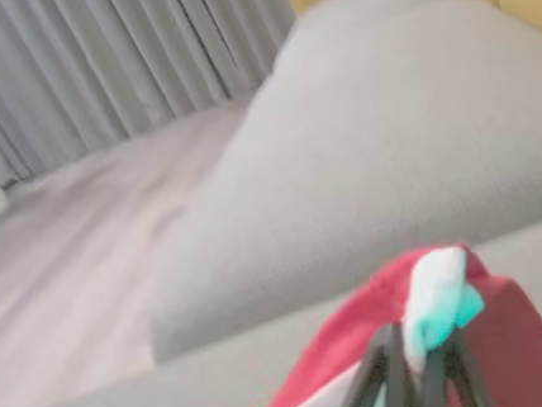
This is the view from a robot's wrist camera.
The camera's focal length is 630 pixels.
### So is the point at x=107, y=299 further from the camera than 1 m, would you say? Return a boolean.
True

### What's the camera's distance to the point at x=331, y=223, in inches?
Roughly 23 in from the viewpoint.

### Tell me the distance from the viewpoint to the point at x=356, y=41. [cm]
Close to 130 cm.

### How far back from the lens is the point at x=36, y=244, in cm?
About 259 cm from the camera.

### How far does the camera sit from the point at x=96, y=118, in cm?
It's about 391 cm away.

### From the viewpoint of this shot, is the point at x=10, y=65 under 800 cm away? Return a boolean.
True

